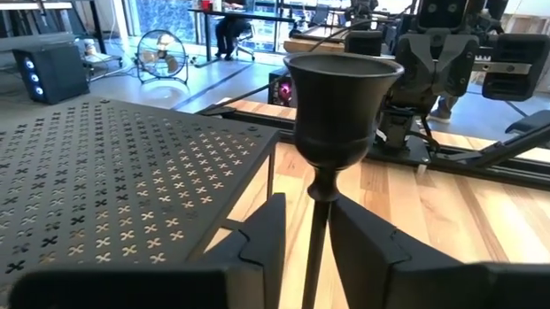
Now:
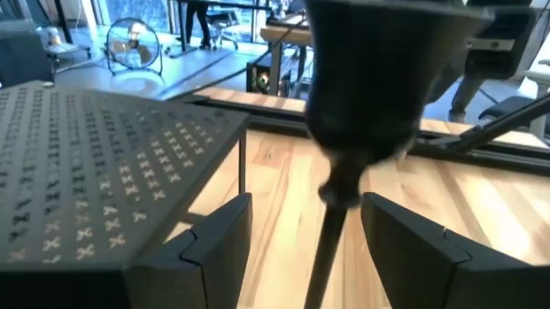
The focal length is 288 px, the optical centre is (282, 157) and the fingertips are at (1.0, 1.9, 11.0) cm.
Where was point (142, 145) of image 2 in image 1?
[188, 156]
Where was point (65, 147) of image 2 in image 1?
[126, 157]
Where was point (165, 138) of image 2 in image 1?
[207, 150]
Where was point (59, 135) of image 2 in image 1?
[120, 146]
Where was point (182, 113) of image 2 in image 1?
[219, 127]
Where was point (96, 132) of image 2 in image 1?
[150, 144]
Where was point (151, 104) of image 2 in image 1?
[193, 118]
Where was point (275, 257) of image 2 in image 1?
[298, 259]
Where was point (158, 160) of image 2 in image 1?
[203, 170]
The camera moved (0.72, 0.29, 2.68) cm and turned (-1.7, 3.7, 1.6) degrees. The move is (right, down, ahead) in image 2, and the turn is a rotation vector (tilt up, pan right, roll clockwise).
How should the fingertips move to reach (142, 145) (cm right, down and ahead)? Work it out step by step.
In image 1: (188, 156)
Lens distortion: small
Without the rotation = (188, 156) rotated by (1.7, -3.7, -1.6) degrees = (167, 150)
Disparity in x = 167 - 142 = 25 px
Pixels from centre = 167 - 282 = -115 px
Depth = (focal length · move right - pixels from centre · move ahead) / disparity = (288 · 0.72 - (-115) · 2.68) / 25 = (207.36 - (-308.2)) / 25 = 515.56 / 25 = 20.6 cm
Right of the camera = (x - centre x) · depth / focal length = (142 - 282) · 20.6 / 288 = -10.0 cm
Down from the camera = (y - centre y) · depth / focal length = (145 - 157) · 20.6 / 288 = -0.9 cm
From the fingertips = (right, down, depth) - fingertips = (-10.0, -0.9, 20.6) - (1.0, 1.9, 11.0) = (-11.0, -2.8, 9.6) cm
Between the fingers? no
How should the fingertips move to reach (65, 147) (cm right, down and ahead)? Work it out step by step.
In image 1: (126, 157)
Lens distortion: small
Without the rotation = (126, 157) rotated by (1.7, -3.7, -1.6) degrees = (101, 153)
Disparity in x = 101 - 65 = 36 px
Pixels from centre = 101 - 282 = -181 px
Depth = (focal length · move right - pixels from centre · move ahead) / disparity = (288 · 0.72 - (-181) · 2.68) / 36 = (207.36 - (-485.08)) / 36 = 692.44 / 36 = 19.2 cm
Right of the camera ≈ -14.7 cm
Down from the camera ≈ -0.7 cm
From the fingertips = (right, down, depth) - fingertips = (-14.7, -0.7, 19.2) - (1.0, 1.9, 11.0) = (-15.7, -2.6, 8.2) cm
Between the fingers? no
